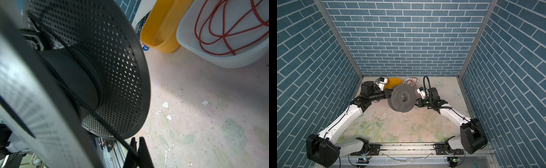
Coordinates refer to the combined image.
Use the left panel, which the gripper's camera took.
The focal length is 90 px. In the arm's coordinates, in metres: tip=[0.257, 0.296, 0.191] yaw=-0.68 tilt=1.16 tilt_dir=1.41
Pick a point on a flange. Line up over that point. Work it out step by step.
Flange: pixel (116, 65)
Going straight down, the gripper lands at: (198, 139)
Error right in the image ≈ 0.015 m, ignoring height (the point only appears left of the landing spot because of the viewpoint)
Error up in the image ≈ 0.060 m
Image right, in the arm's axes = (cos(yaw), sin(yaw)) = (cos(-0.68), sin(-0.68)) = (0.778, -0.629)
Image up, in the arm's axes = (-sin(yaw), cos(yaw)) = (0.629, 0.778)
Move = error right * image right + error up * image up = 0.015 * (0.778, -0.629) + 0.060 * (0.629, 0.778) = (0.049, 0.037) m
Target = tip + move = (0.257, 0.296) + (0.049, 0.037) = (0.306, 0.333) m
Distance to move = sqrt(0.049^2 + 0.037^2) = 0.061 m
Lined up before moving (within 0.02 m)? 0.061 >= 0.02, so no
